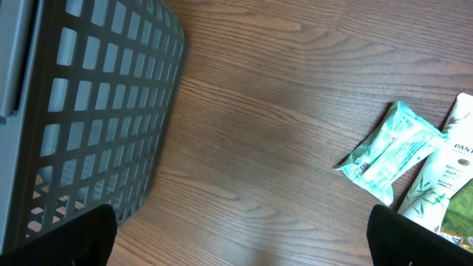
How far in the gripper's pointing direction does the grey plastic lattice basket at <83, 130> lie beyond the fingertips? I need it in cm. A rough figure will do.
12 centimetres
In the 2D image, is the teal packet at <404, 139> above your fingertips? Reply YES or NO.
YES
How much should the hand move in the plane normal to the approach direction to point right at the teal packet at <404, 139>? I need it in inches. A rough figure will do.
Right: 8 inches and down: 3 inches
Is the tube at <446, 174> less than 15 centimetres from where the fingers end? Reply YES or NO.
NO
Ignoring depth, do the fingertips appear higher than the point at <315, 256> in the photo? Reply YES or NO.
YES
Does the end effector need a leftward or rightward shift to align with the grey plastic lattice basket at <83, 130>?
Left
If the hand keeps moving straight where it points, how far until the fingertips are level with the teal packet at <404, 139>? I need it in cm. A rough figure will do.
20 centimetres
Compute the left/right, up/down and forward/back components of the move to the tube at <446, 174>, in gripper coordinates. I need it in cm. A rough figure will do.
Right: 26 centimetres, down: 10 centimetres and forward: 17 centimetres
